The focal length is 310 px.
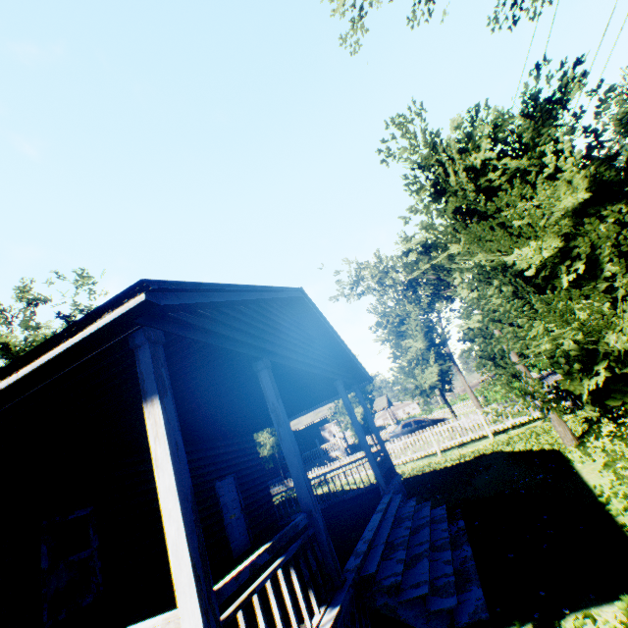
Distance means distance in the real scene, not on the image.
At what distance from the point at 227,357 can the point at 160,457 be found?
2.13 meters

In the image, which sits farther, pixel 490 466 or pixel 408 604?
pixel 490 466

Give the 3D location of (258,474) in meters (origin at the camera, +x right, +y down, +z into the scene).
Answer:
(-2.18, 6.32, 12.38)

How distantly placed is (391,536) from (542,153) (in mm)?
7062

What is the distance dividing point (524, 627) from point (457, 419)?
46.1ft

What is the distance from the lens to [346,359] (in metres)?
11.3

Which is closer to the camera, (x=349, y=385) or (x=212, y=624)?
(x=212, y=624)

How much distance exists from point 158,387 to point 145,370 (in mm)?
239

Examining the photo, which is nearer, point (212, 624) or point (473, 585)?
point (212, 624)

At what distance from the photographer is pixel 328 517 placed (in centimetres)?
950

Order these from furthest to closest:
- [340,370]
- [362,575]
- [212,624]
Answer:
[340,370] → [362,575] → [212,624]

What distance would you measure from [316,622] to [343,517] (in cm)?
556

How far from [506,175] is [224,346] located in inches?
181

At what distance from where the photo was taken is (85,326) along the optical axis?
9.16ft

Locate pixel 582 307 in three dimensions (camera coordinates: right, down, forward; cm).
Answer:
(263, -6, 308)

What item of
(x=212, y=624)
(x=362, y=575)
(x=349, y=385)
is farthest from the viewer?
(x=349, y=385)

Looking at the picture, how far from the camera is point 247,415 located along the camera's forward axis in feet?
30.9

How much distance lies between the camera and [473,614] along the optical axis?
4.11 meters

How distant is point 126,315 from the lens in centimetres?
275

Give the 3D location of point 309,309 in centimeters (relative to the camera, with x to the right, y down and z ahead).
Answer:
(-13, -13, 898)

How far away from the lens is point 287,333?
748 centimetres

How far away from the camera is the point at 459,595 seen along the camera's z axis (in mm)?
4629

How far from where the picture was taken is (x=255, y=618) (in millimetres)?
4664
